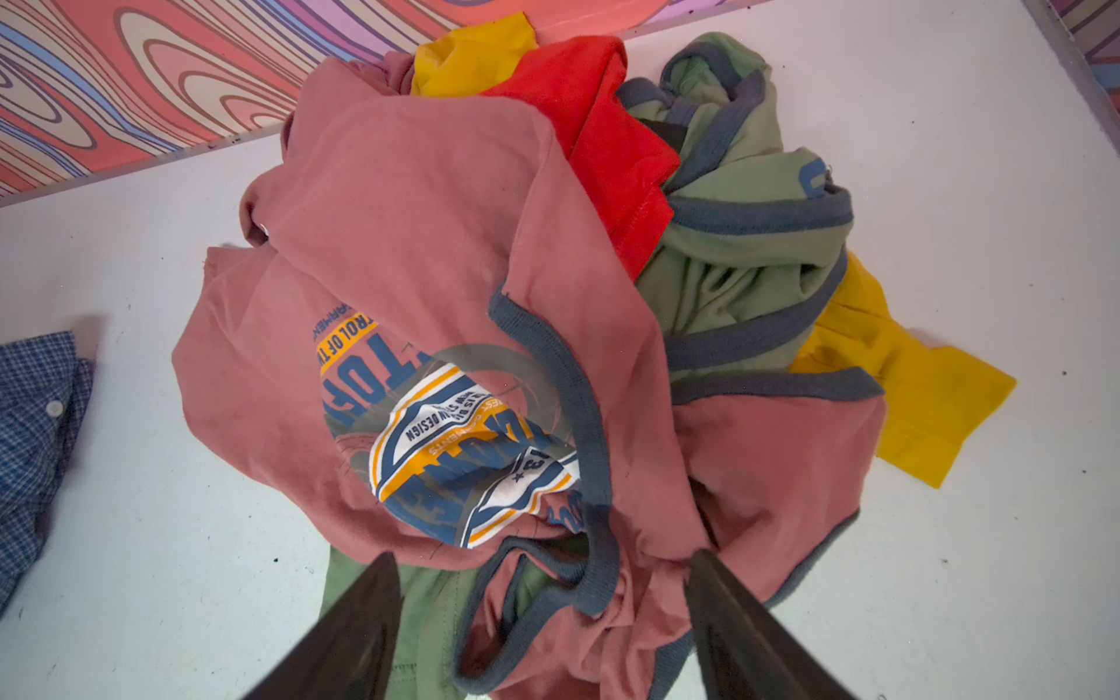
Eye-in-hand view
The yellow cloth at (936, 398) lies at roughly 208 millimetres from the camera.
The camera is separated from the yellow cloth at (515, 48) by 350 millimetres.
